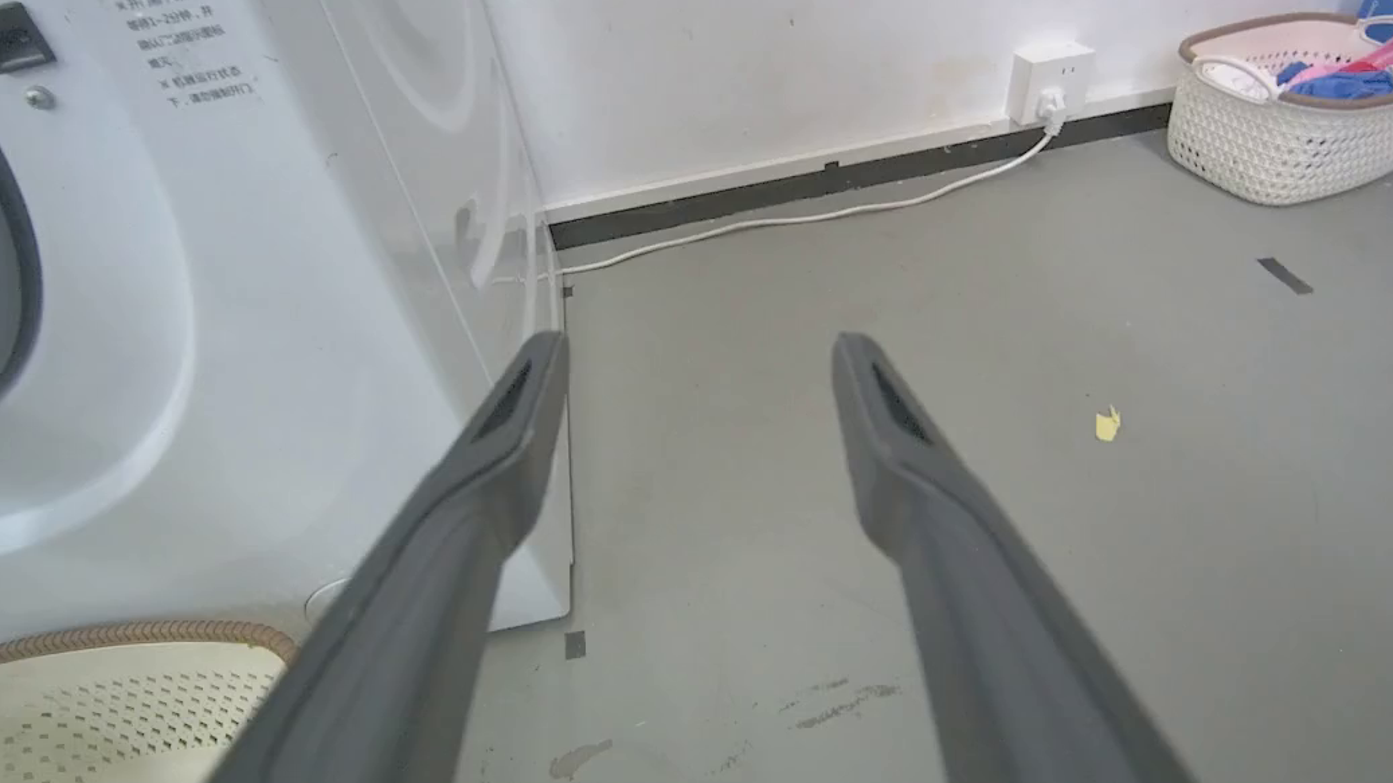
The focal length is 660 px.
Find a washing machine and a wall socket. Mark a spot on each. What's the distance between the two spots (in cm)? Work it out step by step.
Washing machine: at (195, 263), depth ≈ 26.4 cm
Wall socket: at (1055, 66), depth ≈ 82.6 cm
Offset across the image ≈ 73.5 cm
Depth offset = 82.6 − 26.4 = 56.2 cm
Total distance = √(offset across the image² + depth offset²) = √(73.5² + 56.2²) = 92.5 cm
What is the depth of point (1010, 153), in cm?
91.3
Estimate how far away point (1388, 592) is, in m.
0.450
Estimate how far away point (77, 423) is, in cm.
33.1
